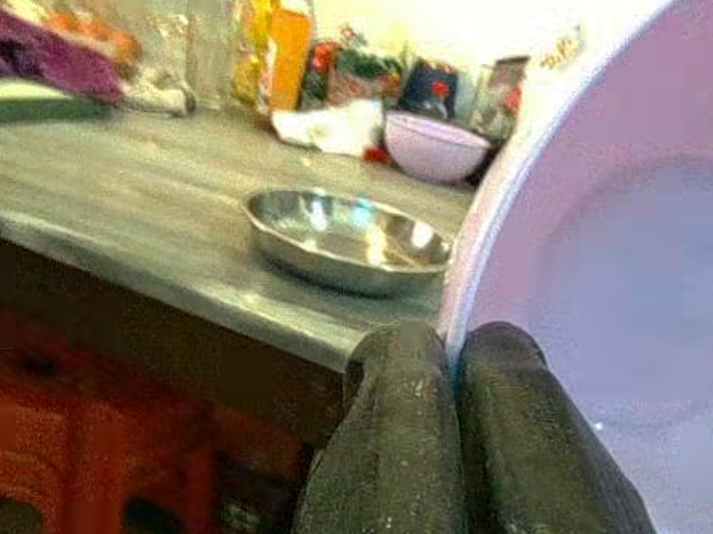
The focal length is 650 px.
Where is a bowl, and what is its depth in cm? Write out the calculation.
Location: (436, 153)
Endpoints: (385, 136), (477, 163)
Size in the image = sqrt((477 - 385)^2 + (163 - 136)^2) = 96 px
Real size ≈ 12.2 cm
Depth = focal length * real size / size in the image = 650 * 12.2 / 96 = 82.6 cm
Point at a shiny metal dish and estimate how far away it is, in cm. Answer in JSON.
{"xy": [359, 246], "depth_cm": 49.0}
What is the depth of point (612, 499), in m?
0.06
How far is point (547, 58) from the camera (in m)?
0.90
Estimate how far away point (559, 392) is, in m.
0.08
